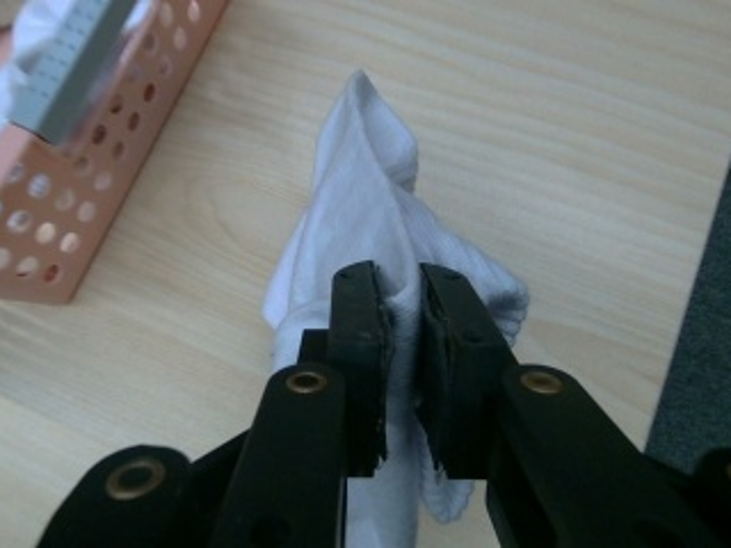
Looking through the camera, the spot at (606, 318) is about 21.3 centimeters away.
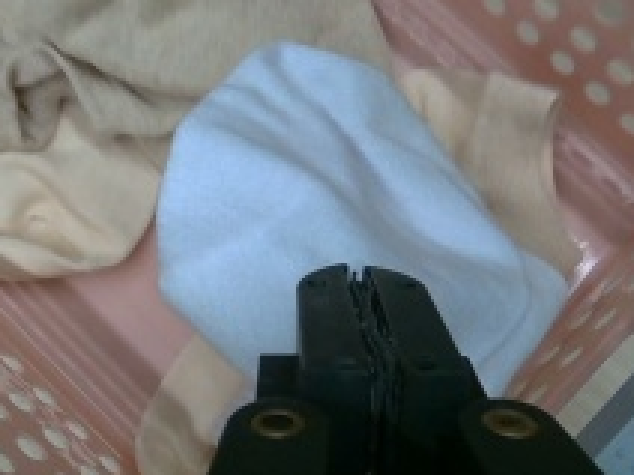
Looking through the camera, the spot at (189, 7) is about 21.2 centimeters away.
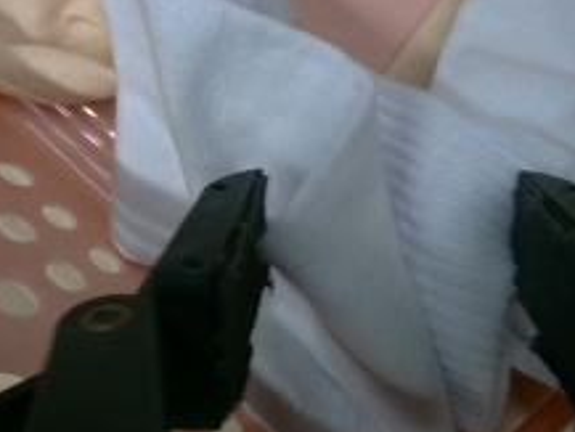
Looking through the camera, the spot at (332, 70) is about 8.8 centimeters away.
